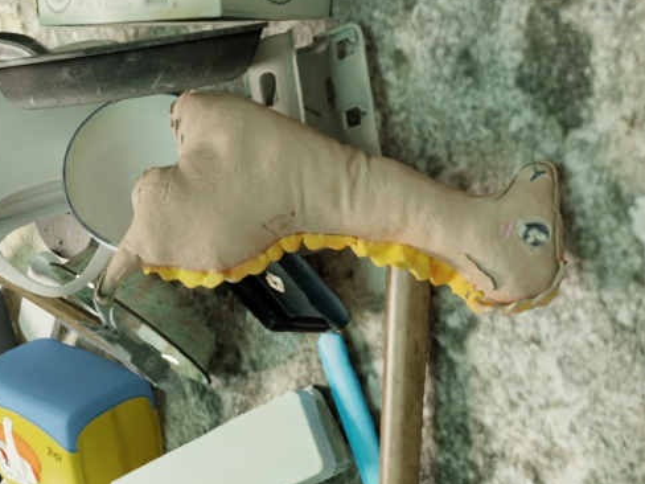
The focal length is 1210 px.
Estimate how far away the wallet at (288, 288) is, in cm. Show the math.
Edge pixels: (227, 285), (350, 320)
Actual span ≈ 8.9 cm
Span in pixels = √((350 - 227)² + (320 - 285)²) = 128 px
Depth = focal length × actual span / span in pixels = 1210 × 8.9 / 128 = 84.1 cm
